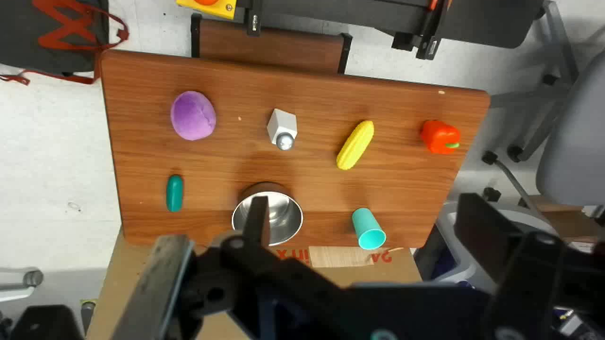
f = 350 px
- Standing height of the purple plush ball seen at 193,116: 5.8 centimeters
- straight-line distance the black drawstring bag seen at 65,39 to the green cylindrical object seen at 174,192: 77.6 centimeters
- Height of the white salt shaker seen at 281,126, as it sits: 6.7 centimeters
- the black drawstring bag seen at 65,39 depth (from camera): 100.6 centimeters
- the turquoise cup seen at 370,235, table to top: 6.3 centimeters
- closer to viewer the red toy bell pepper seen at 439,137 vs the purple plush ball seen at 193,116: The purple plush ball
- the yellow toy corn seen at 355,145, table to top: 2.8 centimeters
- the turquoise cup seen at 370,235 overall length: 7.9 centimeters
